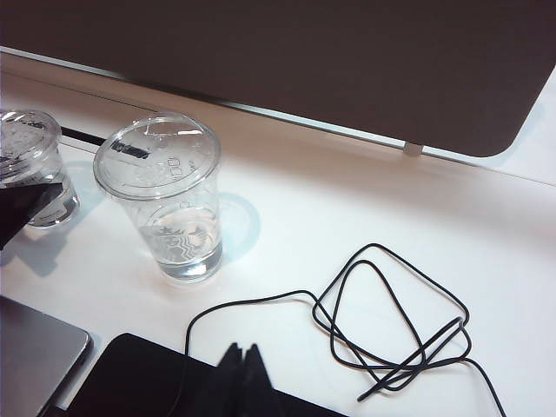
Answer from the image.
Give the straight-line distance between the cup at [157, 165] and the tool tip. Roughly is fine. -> My estimate: 23 centimeters.
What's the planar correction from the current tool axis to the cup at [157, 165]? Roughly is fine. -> The gripper should go 9 centimeters left and 5 centimeters down.
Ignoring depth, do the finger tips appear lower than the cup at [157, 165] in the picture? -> Yes.
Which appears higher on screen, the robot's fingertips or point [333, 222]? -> Point [333, 222] is higher in the photo.
